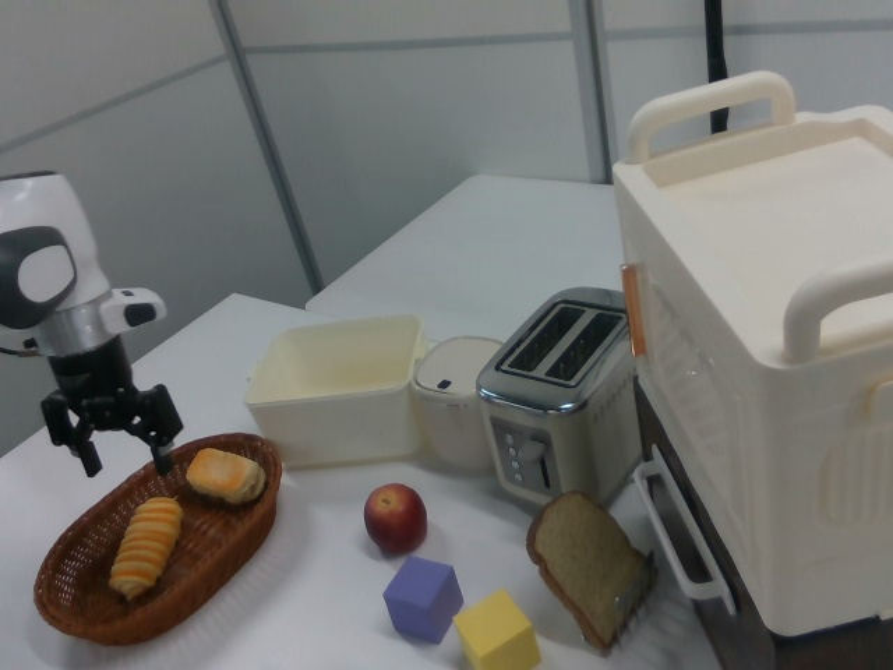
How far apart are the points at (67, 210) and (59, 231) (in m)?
0.025
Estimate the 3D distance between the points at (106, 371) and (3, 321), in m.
0.148
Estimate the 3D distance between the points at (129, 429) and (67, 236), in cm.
21.9
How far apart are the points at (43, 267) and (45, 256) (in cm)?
1.0
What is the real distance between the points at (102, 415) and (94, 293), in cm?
14.5
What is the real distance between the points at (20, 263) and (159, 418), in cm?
23.2
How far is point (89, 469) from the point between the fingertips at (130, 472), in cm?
4.6
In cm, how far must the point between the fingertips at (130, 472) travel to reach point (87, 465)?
4.8
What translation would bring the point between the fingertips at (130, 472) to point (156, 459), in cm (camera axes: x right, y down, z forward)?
4.1, -1.9, -3.0
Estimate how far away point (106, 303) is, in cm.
87.0
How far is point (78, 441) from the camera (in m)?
0.947
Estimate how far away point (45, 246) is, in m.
0.775
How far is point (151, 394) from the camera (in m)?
0.905
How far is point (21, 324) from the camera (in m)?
0.770
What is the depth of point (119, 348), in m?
0.903
